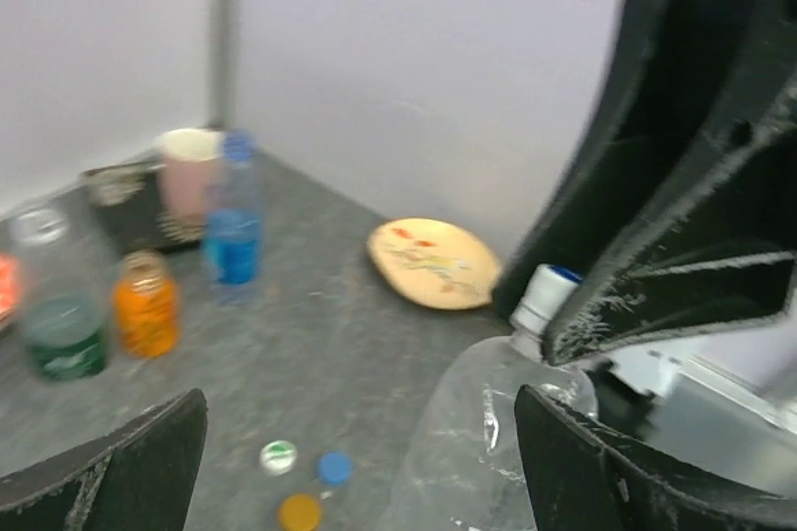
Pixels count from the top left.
If each half of the frame held a separate inventory, which half's inventory, right or left, would contain the orange bottle near (146, 291)?
Answer:
left
Laying a cloth over one half of the frame, right or left, which half leaves the orange bottle near (146, 291) covered?
Answer:
left
